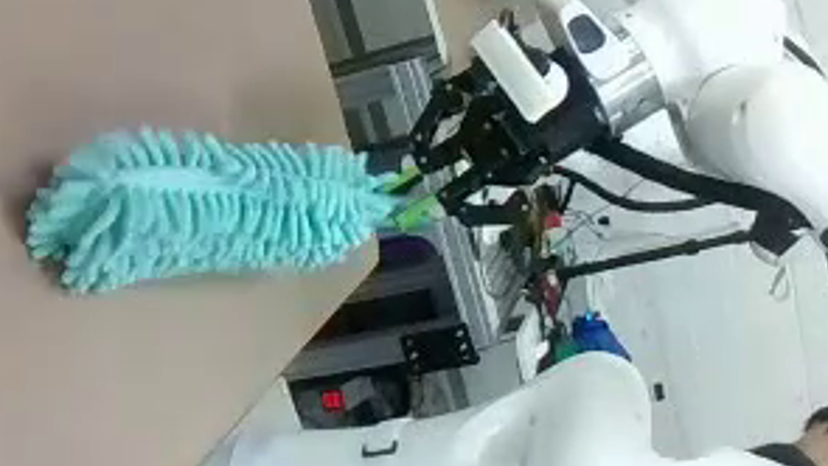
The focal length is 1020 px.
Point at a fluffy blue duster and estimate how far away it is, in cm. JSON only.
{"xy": [150, 200], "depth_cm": 57.2}
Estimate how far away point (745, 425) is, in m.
3.36
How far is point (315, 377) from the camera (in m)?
2.21
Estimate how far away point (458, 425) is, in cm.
92.3
